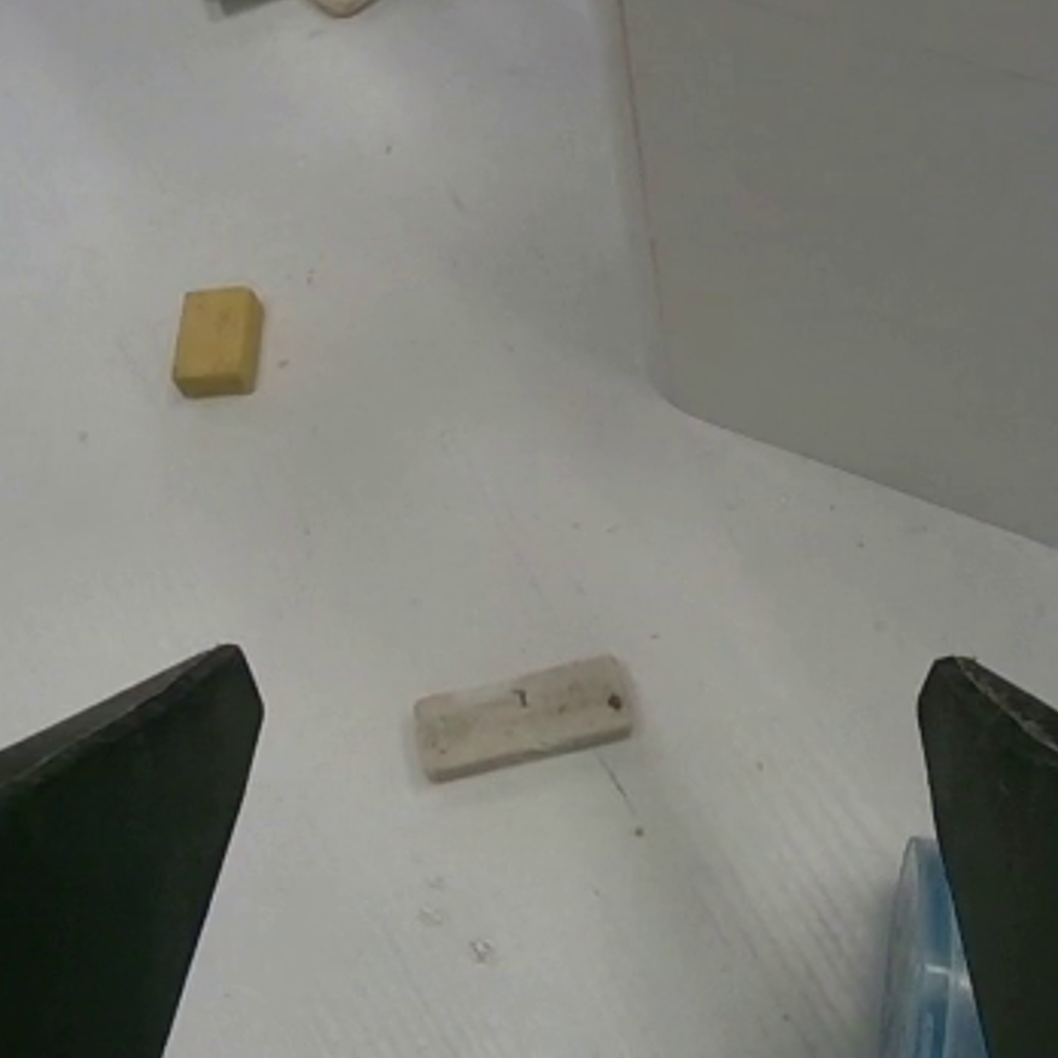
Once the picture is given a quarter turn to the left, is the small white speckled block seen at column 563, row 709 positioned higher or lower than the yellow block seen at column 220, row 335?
higher
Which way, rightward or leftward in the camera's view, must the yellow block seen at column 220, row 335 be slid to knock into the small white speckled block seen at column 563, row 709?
rightward
